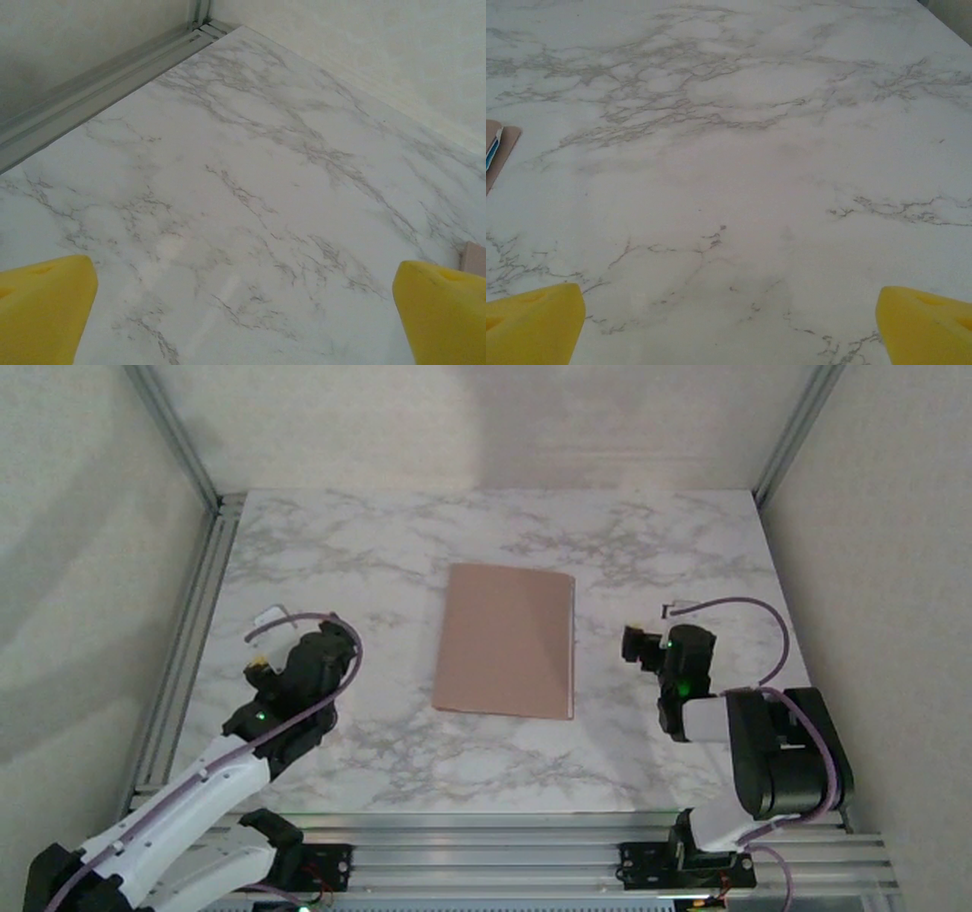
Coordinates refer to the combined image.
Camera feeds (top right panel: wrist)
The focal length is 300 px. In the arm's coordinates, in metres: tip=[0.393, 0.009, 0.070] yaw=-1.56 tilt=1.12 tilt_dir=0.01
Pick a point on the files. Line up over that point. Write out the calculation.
Files: pixel (492, 151)
Where the gripper would land: (731, 342)
Error right in the picture ≈ -0.164 m
Error up in the picture ≈ 0.114 m
Picture right, in the arm's axes = (cos(yaw), sin(yaw)) = (cos(-1.56), sin(-1.56)) = (0.011, -1.000)
Picture up, in the arm's axes = (-sin(yaw), cos(yaw)) = (1.000, 0.011)
Move = error right × picture right + error up × picture up = -0.164 × (0.011, -1.000) + 0.114 × (1.000, 0.011) = (0.112, 0.165) m
Target = tip + move = (0.393, 0.009) + (0.112, 0.165) = (0.505, 0.174) m
Distance to move = √(0.112² + 0.165²) = 0.199 m
Lined up already (within 0.02 m)? 0.199 ≥ 0.02, so no
